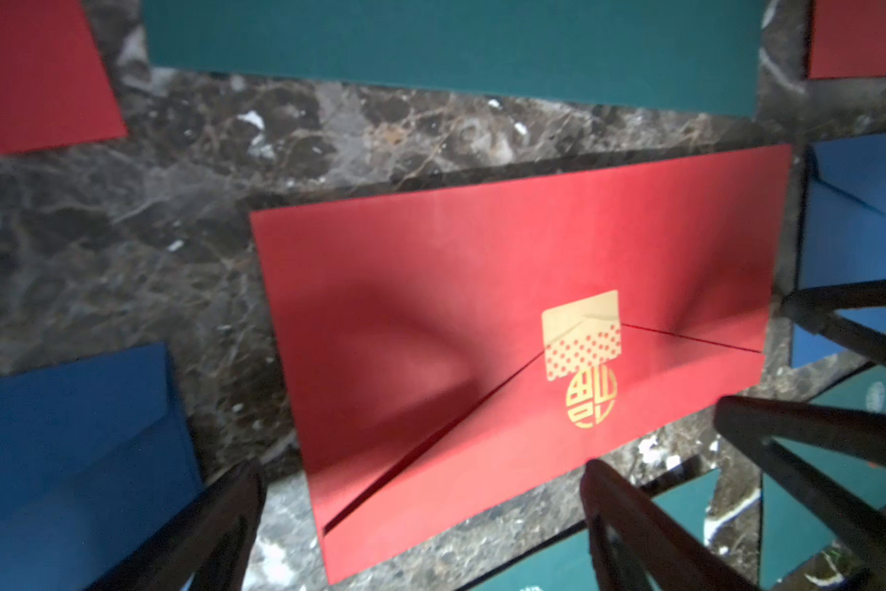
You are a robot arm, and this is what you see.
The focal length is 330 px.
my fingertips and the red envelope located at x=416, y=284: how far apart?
roughly 5.2 cm
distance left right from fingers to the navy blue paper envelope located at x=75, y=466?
left: 8.3 cm
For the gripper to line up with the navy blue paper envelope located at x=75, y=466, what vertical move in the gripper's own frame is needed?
up: 1.5 cm
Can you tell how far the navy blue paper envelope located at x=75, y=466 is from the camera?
roughly 8.1 cm
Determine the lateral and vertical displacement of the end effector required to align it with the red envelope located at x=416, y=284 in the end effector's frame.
right: 0.1 cm and up: 4.3 cm
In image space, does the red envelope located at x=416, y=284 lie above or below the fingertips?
above
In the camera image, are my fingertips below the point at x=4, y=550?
no
